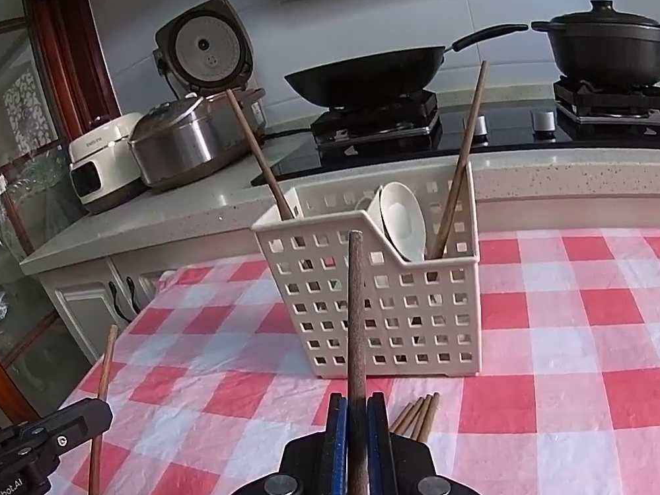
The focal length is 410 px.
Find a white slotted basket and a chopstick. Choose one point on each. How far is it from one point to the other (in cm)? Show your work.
White slotted basket: pixel (420, 308), depth: about 27.7 cm
Chopstick: pixel (460, 164), depth: about 27.8 cm
Gap in the image plane: about 10.9 cm
Depth gap = 27.8 - 27.7 = 0.1 cm
Straight-line distance = sqrt(gap in the image plane^2 + depth gap^2) = sqrt(10.9^2 + 0.1^2) = 10.9 cm
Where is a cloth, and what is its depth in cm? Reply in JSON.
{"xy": [644, 391], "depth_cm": 24.3}
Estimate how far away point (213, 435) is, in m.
0.32
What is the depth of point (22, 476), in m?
0.11
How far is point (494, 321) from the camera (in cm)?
35.6
